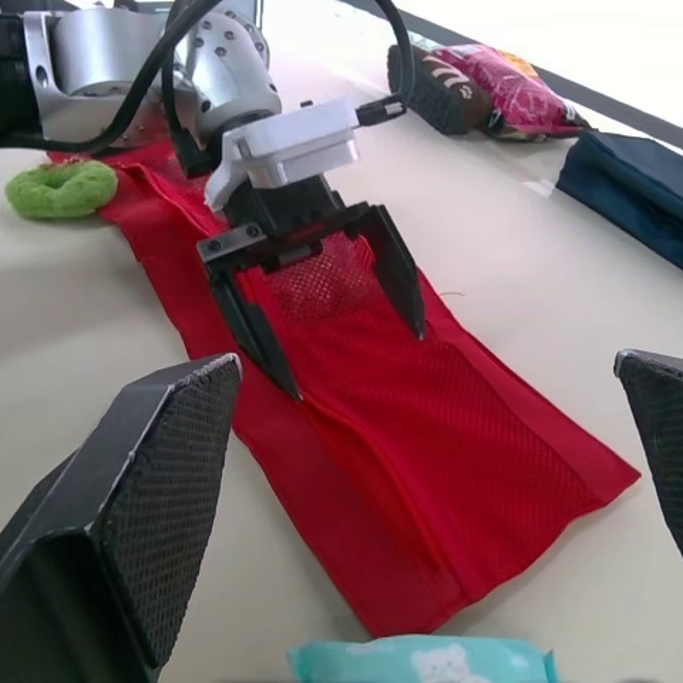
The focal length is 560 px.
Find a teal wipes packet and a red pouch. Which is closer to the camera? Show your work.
Teal wipes packet: at (404, 658), depth ≈ 21.2 cm
Red pouch: at (423, 470), depth ≈ 28.4 cm
Compare the depths: 21.2 < 28.4
Answer: teal wipes packet
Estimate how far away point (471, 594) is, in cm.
24.3
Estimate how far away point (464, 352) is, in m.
0.357
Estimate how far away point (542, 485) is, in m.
0.290
